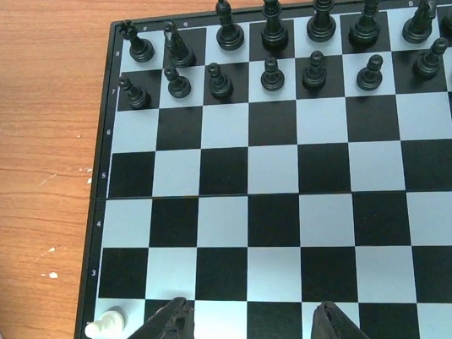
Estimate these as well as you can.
- From fingertips to the board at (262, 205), what's the distance in centimeters? Leave out the unit.
= 11.4
